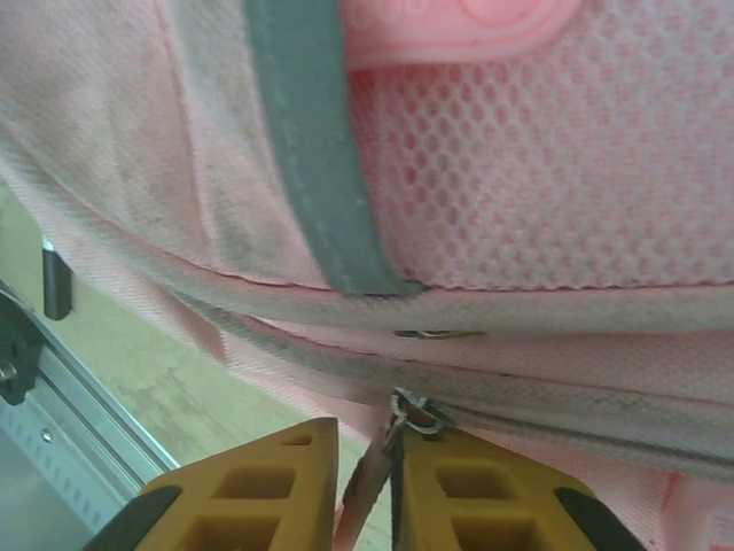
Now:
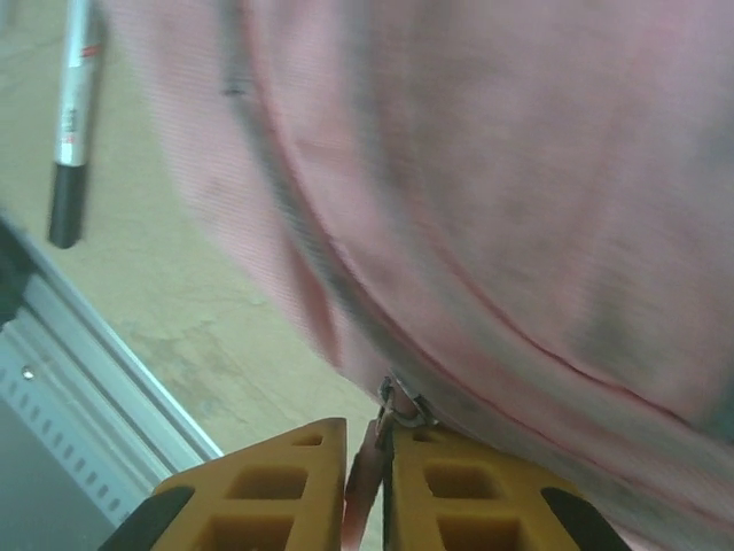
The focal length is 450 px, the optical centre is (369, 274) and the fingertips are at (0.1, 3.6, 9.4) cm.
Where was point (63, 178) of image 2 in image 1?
[49, 261]
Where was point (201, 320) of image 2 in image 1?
[167, 368]
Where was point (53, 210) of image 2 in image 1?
[45, 287]
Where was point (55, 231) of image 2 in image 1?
[49, 304]
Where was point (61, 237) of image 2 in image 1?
[54, 309]
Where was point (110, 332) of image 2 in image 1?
[104, 389]
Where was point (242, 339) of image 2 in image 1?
[199, 380]
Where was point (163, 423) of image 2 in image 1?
[154, 467]
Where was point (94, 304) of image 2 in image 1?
[89, 366]
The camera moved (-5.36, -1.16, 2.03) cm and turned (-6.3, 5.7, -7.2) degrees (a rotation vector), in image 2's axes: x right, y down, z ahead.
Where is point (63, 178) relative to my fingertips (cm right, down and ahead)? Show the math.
In image 1: (49, 261)
Lens distortion: small
Without the rotation = (49, 261) rotated by (6.3, -5.7, 7.2) degrees = (-21, 161)
Disparity in x = -21 - 63 = -84 px
Pixels from centre = -21 - 369 = -390 px
Depth = (focal length · move right - pixels from centre · move ahead) / disparity = (450 · (-5.36) - (-390) · 2.03) / (-84) = (-2412 - (-791.7)) / (-84) = -1620.3 / (-84) = 19.3 cm
Right of the camera ≈ -13.3 cm
Down from the camera ≈ -4.2 cm
From the fingertips = (right, down, depth) - fingertips = (-13.3, -4.2, 19.3) - (0.1, 3.6, 9.4) = (-13.4, -7.8, 9.9) cm
Between the fingers? no
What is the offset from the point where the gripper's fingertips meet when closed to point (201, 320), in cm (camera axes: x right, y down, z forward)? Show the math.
In image 1: (167, 368)
Lens distortion: small
Without the rotation = (167, 368) rotated by (6.3, -5.7, 7.2) degrees = (106, 291)
Disparity in x = 106 - 201 = -95 px
Pixels from centre = 106 - 369 = -263 px
Depth = (focal length · move right - pixels from centre · move ahead) / disparity = (450 · (-5.36) - (-263) · 2.03) / (-95) = (-2412 - (-533.89)) / (-95) = -1878.11 / (-95) = 19.8 cm
Right of the camera = (x - centre x) · depth / focal length = (201 - 369) · 19.8 / 450 = -7.4 cm
Down from the camera = (y - centre y) · depth / focal length = (320 - 274) · 19.8 / 450 = 2.0 cm
From the fingertips = (right, down, depth) - fingertips = (-7.4, 2.0, 19.8) - (0.1, 3.6, 9.4) = (-7.5, -1.6, 10.4) cm
Between the fingers? no
